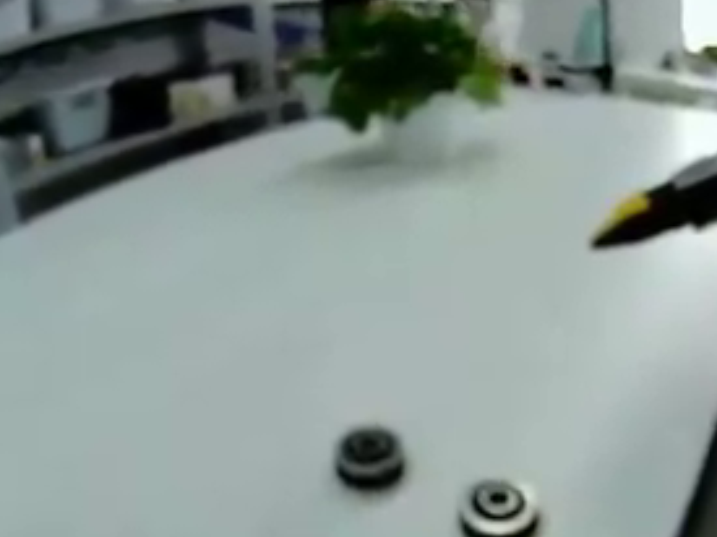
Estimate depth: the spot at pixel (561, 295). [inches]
~19.6in
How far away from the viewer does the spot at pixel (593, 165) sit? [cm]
~90.3cm
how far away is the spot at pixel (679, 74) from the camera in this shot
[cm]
~333.7cm
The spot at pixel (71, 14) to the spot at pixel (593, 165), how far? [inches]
~77.7in
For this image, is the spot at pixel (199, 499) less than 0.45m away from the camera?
Yes
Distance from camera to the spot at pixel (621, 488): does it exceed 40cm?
No
